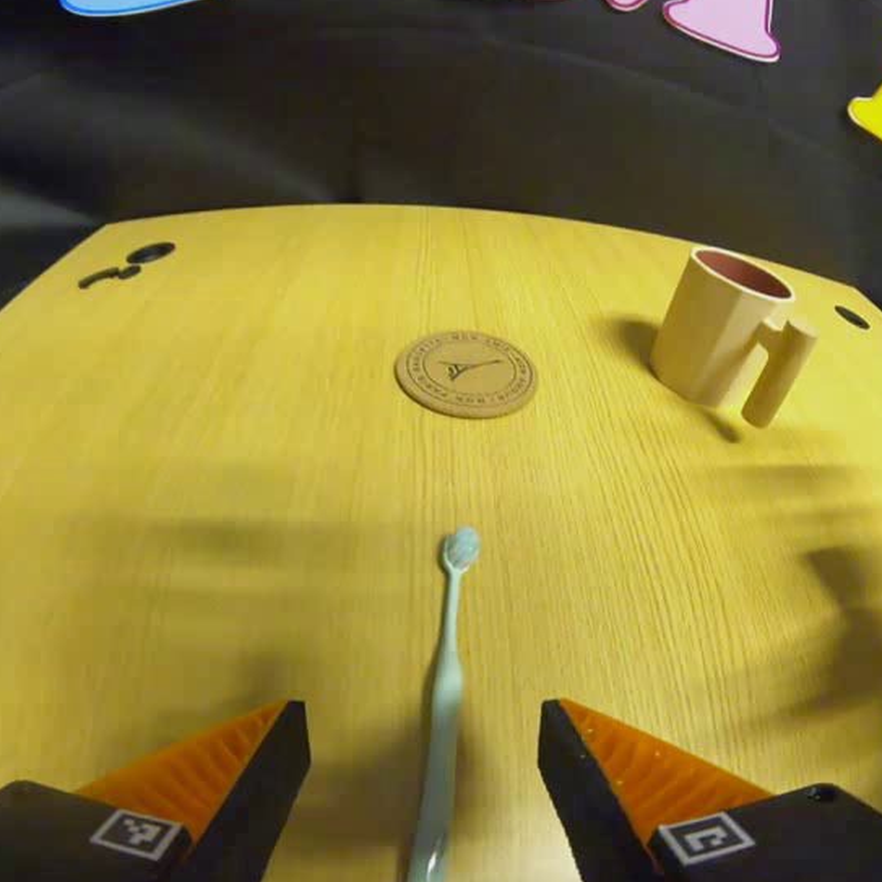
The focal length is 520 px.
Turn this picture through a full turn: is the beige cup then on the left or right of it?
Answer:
Right.
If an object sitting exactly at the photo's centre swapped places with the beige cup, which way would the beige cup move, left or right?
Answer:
Left.
